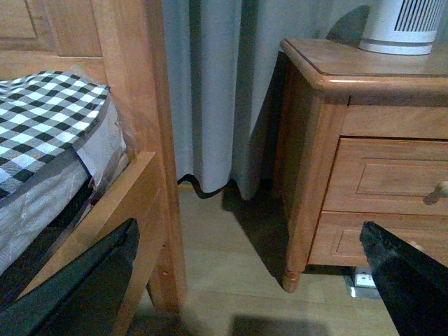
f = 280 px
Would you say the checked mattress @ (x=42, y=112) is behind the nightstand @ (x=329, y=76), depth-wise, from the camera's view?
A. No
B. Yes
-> A.
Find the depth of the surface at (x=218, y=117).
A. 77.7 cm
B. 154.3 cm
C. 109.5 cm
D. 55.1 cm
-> A.
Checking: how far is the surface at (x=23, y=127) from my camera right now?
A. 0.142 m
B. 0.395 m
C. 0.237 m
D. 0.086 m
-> C.
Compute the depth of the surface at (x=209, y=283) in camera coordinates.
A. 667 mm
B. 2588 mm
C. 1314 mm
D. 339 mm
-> A.
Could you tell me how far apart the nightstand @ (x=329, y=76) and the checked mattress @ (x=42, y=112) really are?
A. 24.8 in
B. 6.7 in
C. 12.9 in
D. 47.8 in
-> C.
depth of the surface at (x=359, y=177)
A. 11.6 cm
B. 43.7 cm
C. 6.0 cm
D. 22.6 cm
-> B.
